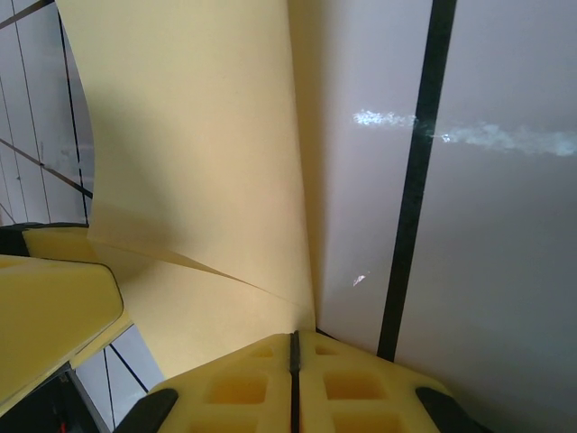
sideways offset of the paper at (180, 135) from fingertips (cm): left: 3.4
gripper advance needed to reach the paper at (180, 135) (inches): 1.5
